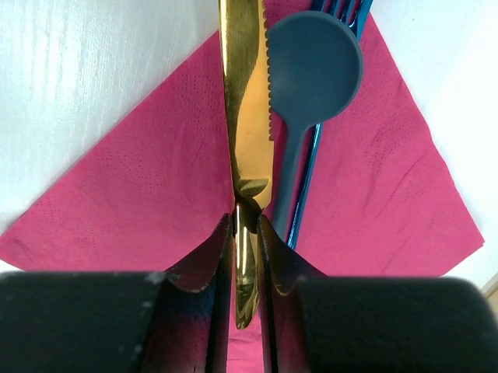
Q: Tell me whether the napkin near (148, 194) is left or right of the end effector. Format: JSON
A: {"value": "left"}
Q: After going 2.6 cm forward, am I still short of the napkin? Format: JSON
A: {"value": false}
